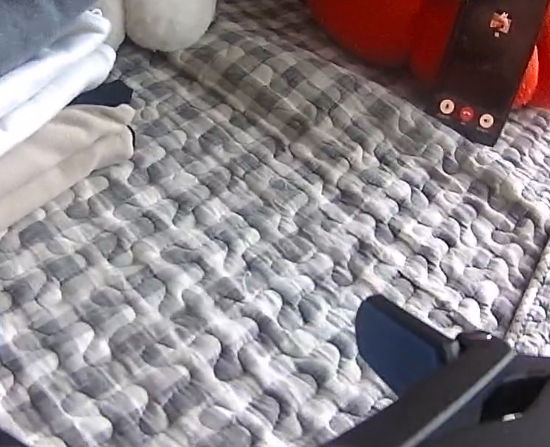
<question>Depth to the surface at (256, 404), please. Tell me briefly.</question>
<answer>Seen from the camera, the surface at (256, 404) lies at a depth of 0.276 m.</answer>
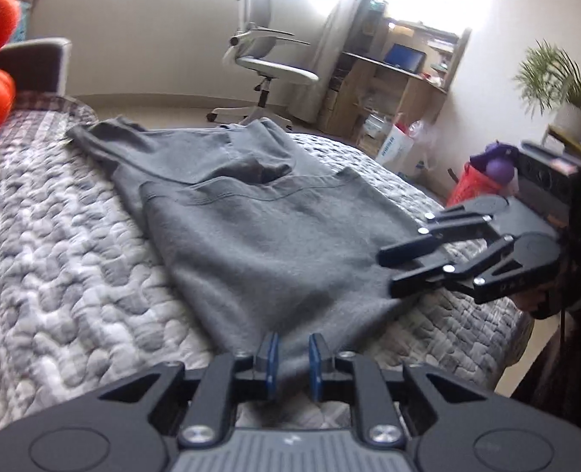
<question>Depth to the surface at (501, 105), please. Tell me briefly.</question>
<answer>Seen from the camera, the surface at (501, 105) lies at a depth of 1.522 m.</answer>
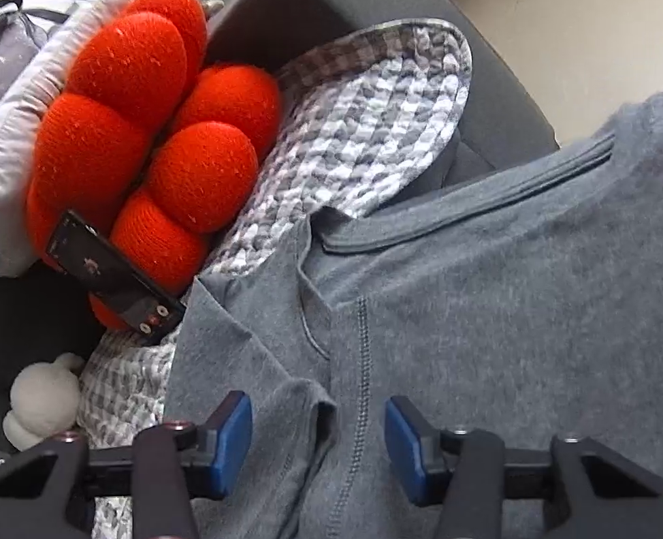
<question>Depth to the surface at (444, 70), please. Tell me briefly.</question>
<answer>Seen from the camera, the surface at (444, 70) lies at a depth of 0.456 m.</answer>
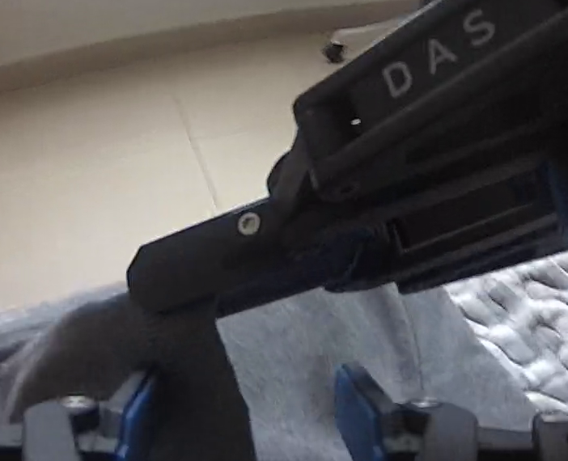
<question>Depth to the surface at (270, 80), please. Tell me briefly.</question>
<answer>Seen from the camera, the surface at (270, 80) lies at a depth of 1.692 m.</answer>
